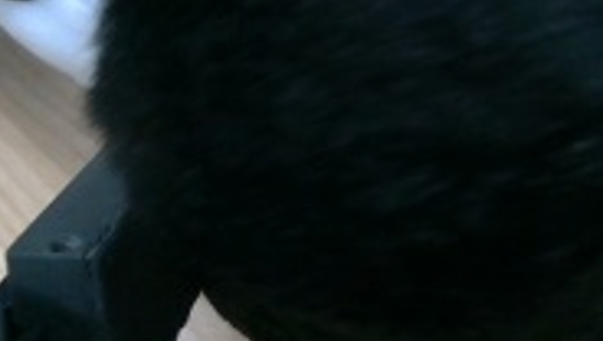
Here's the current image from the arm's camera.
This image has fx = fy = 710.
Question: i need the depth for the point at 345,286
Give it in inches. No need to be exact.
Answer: 3 in

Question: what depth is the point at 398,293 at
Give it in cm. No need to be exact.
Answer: 7 cm

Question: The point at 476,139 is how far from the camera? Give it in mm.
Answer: 63 mm

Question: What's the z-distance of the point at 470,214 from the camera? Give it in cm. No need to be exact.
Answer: 6 cm

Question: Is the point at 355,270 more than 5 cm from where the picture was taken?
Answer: yep

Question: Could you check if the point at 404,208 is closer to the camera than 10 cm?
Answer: yep

